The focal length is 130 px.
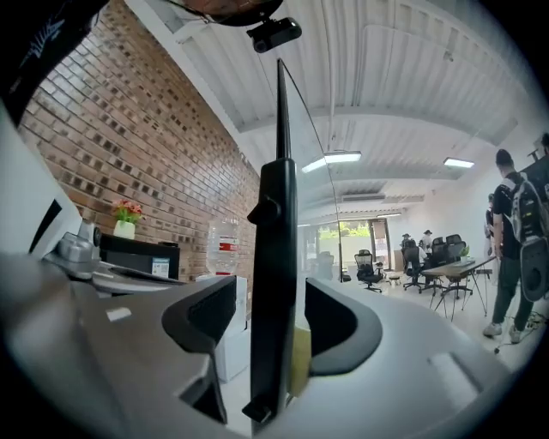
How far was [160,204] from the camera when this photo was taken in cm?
60.2

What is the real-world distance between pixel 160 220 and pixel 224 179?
0.74m

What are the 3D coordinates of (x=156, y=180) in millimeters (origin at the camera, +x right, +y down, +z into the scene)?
(-659, -207, 568)

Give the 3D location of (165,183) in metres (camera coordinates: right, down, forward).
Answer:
(-0.642, -0.203, 0.629)

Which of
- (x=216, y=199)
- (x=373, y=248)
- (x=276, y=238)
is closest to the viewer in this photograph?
(x=276, y=238)

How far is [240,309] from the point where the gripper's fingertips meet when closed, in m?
0.89

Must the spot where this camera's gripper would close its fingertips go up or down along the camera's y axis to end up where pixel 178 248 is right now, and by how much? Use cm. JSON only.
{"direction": "down", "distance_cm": 5.3}

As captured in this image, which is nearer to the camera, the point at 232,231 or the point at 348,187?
the point at 232,231

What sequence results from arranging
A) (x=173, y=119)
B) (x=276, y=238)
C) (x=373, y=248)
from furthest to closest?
1. (x=373, y=248)
2. (x=173, y=119)
3. (x=276, y=238)

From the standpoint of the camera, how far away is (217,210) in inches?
43.14

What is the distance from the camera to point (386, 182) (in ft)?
8.63

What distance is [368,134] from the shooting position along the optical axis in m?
1.50

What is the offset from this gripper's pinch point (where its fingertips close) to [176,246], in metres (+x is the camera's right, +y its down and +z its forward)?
(-0.324, 0.047, 0.268)

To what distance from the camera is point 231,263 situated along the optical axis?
0.81 meters

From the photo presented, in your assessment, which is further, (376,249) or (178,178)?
(376,249)

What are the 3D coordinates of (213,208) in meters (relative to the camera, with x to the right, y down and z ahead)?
(-0.516, -0.071, 1.043)

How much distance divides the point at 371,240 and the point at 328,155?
3760mm

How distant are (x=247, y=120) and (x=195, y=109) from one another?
0.86 m

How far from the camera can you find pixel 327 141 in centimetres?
178.5

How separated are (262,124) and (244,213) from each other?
45.27 inches

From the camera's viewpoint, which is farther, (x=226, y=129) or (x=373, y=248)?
(x=373, y=248)

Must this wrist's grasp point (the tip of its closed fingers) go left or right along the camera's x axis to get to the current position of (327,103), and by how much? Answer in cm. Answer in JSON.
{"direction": "right", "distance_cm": 64.5}

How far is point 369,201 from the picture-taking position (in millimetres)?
3193

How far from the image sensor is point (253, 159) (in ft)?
6.03

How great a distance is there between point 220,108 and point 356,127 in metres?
1.78

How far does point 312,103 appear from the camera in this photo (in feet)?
3.99

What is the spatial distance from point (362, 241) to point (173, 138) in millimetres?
5046
